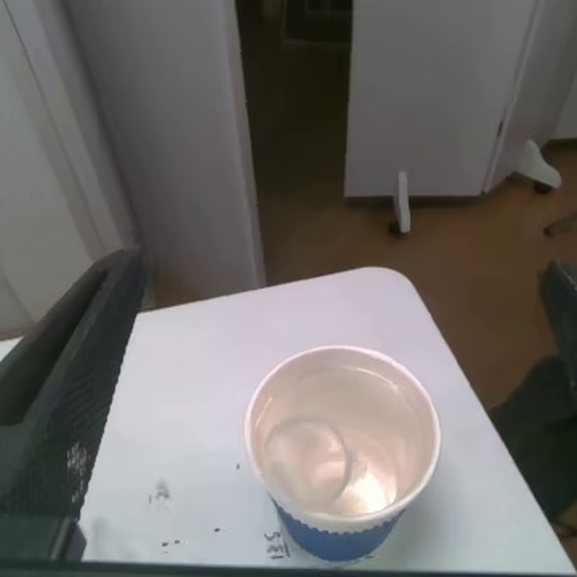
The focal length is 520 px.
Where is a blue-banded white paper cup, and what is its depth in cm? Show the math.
Pixel: (343, 435)
Edges: (268, 488), (431, 402)
Size in the image = sqrt((431 - 268)^2 + (488 - 402)^2) = 184 px
Actual size: about 7.2 cm
Depth = focal length * actual size / size in the image = 520 * 7.2 / 184 = 20.3 cm
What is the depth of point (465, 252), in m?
1.36
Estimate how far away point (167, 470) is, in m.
0.29
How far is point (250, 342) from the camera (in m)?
0.34
